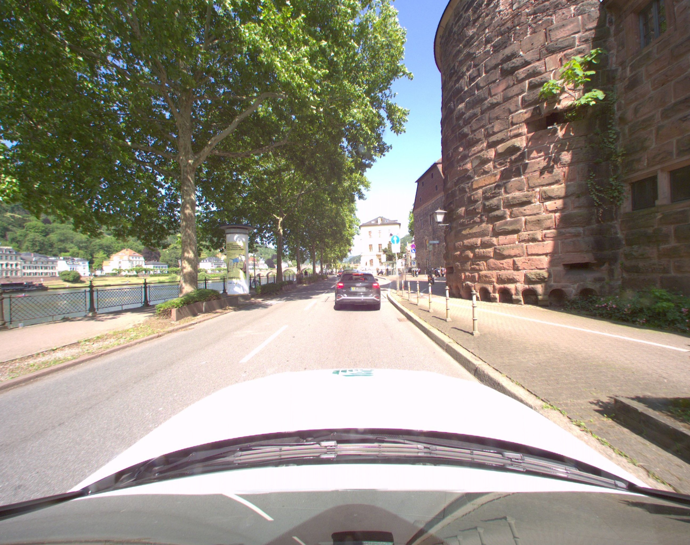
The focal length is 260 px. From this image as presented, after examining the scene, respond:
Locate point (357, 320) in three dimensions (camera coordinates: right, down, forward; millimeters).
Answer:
(234, 1505, 8044)

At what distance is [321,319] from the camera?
26.5 ft

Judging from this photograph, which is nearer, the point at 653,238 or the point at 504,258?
the point at 653,238

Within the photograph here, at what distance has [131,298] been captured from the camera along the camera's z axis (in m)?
11.7

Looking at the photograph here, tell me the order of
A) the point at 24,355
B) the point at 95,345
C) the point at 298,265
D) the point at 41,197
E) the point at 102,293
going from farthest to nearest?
1. the point at 298,265
2. the point at 102,293
3. the point at 41,197
4. the point at 95,345
5. the point at 24,355

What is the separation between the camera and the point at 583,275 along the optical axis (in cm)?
772

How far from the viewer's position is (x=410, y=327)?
698cm

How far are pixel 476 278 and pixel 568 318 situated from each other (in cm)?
363

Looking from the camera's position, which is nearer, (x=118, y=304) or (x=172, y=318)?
(x=172, y=318)

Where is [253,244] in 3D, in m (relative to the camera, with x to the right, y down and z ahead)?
(-10.22, -2.75, 27.28)

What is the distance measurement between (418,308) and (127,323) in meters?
9.37

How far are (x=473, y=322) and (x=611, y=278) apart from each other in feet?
15.9

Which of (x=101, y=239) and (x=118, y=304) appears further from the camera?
(x=118, y=304)

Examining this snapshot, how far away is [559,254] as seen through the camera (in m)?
7.88

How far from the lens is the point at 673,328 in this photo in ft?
16.9

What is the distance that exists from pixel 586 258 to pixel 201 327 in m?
11.8

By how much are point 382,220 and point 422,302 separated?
6774 cm

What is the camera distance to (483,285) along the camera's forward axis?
9.49 m

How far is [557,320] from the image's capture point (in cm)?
601

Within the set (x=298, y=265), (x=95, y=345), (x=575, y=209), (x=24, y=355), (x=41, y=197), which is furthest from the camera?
(x=298, y=265)

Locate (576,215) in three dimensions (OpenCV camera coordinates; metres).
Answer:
(6.69, -1.63, 7.62)

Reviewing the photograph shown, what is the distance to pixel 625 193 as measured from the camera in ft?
23.7

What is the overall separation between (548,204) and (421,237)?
160ft
